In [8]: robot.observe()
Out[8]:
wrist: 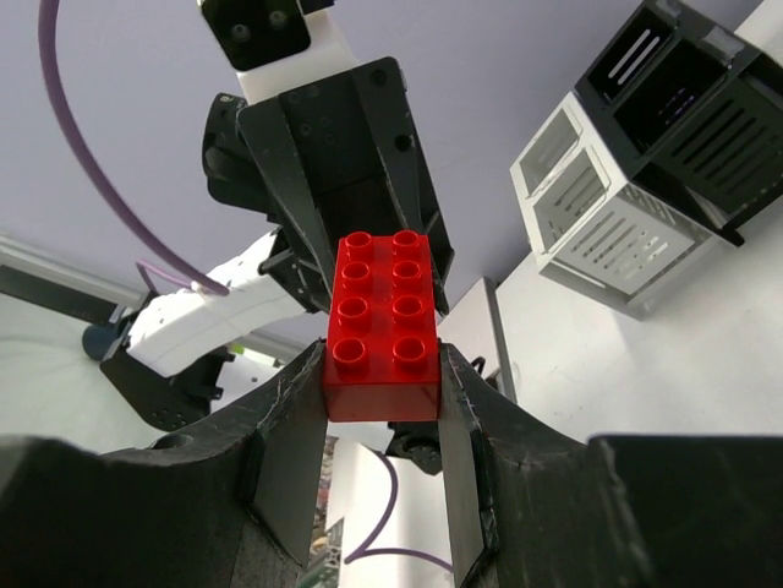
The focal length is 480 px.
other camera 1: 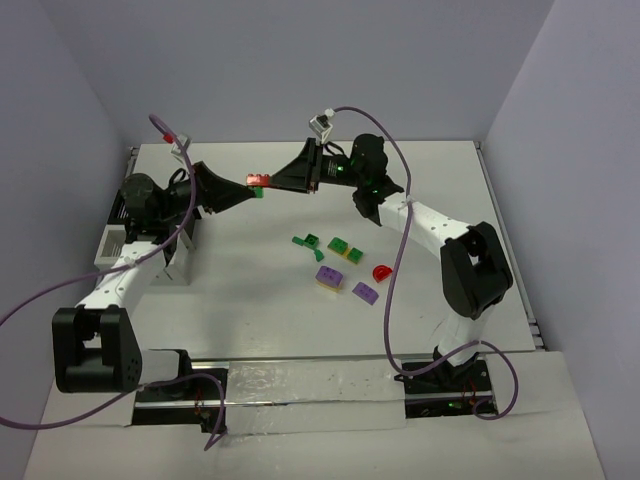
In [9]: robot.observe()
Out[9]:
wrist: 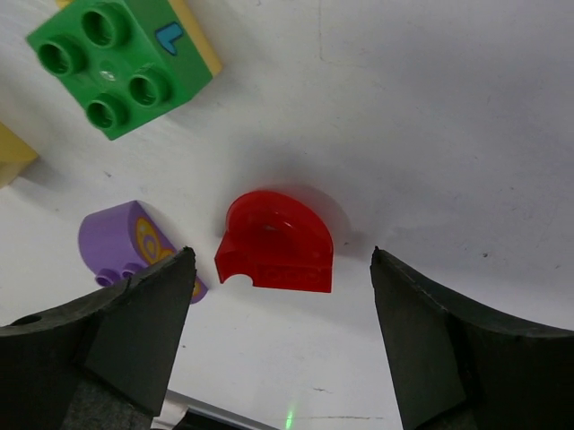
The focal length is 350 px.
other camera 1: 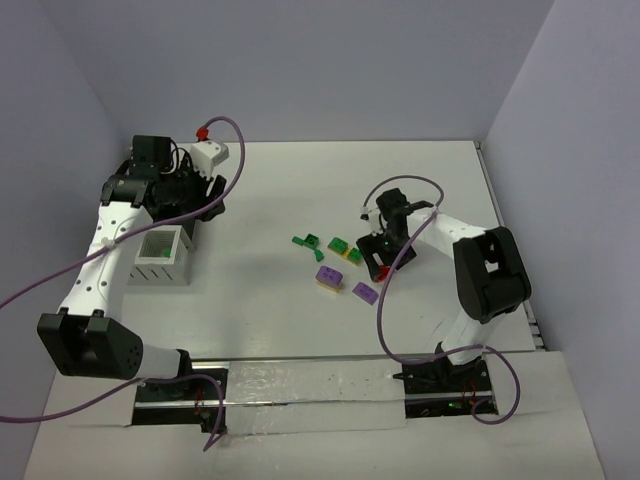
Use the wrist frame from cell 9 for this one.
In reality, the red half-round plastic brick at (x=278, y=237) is 47 mm wide.
